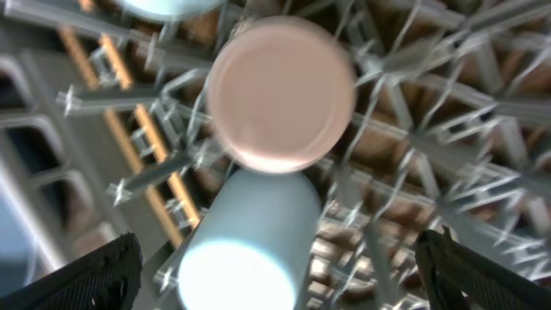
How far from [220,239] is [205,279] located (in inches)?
0.83

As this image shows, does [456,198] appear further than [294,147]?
Yes

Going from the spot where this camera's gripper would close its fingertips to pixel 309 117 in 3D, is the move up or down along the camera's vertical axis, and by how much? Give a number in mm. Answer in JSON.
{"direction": "up", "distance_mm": 48}

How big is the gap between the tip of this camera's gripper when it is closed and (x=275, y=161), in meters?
0.036

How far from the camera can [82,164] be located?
185mm

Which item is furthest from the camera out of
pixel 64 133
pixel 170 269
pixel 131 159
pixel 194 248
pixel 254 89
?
pixel 131 159

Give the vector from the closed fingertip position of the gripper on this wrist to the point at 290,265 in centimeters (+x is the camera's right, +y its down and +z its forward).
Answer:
(0.8, 1.6, 3.1)

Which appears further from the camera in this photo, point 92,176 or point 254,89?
point 92,176

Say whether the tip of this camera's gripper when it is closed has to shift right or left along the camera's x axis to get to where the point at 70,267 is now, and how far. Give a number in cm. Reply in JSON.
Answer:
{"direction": "left", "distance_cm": 5.1}

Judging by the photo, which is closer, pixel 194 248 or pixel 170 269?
pixel 194 248

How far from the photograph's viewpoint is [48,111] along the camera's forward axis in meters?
0.178

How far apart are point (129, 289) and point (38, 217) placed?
0.104m

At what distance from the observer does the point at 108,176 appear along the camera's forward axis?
0.199m

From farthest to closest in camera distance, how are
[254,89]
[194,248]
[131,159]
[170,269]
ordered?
1. [131,159]
2. [170,269]
3. [194,248]
4. [254,89]

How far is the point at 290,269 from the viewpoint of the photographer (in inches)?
4.91

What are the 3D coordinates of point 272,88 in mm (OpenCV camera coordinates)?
(0, -24, 103)

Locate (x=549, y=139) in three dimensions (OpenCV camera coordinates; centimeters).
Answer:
(17.2, -0.8, 17.2)

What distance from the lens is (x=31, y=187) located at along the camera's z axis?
154 mm

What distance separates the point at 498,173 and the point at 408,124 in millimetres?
66

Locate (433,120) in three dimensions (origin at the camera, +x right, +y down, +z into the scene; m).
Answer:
(0.108, -0.023, 0.188)

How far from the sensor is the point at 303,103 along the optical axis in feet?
0.337

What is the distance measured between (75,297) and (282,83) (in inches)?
3.42

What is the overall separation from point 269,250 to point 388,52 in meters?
0.146

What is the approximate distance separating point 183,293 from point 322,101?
110 mm

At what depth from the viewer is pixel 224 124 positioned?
0.364ft

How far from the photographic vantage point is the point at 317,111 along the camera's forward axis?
0.103 metres

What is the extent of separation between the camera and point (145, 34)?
20.9cm
